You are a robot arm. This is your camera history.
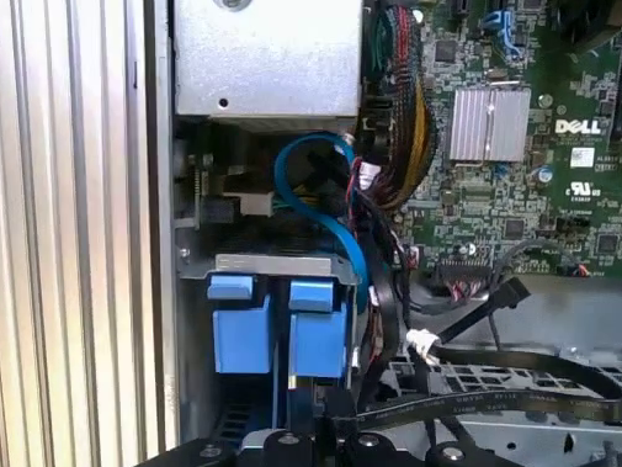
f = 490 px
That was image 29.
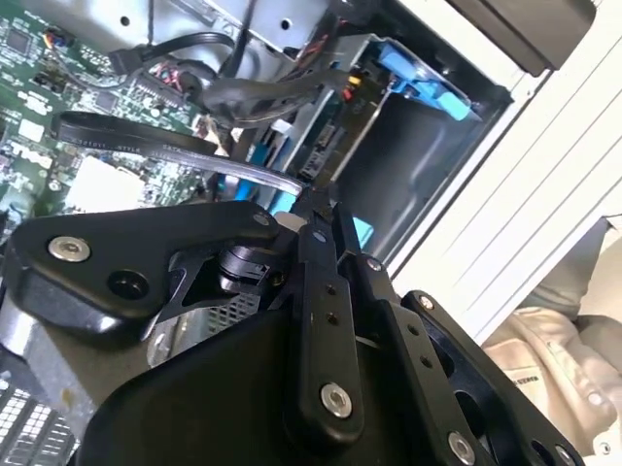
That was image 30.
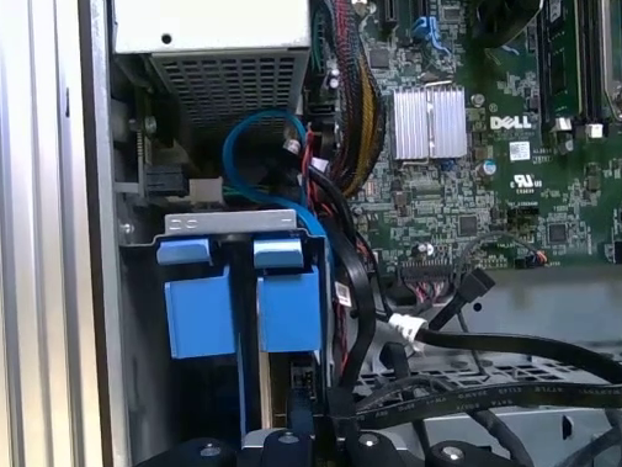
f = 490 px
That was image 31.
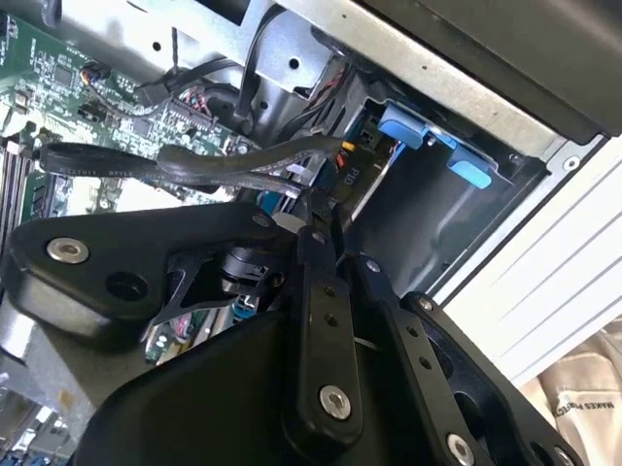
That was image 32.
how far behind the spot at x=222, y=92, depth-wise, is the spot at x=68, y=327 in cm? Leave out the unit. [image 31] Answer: 10.8
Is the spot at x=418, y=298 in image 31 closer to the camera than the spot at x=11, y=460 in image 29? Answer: Yes
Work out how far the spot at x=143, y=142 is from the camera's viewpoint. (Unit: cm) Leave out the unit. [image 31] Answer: 17.5
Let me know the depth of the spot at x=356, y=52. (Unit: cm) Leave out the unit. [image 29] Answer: 16.4
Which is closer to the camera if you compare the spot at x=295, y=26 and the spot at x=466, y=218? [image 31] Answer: spot at x=295, y=26
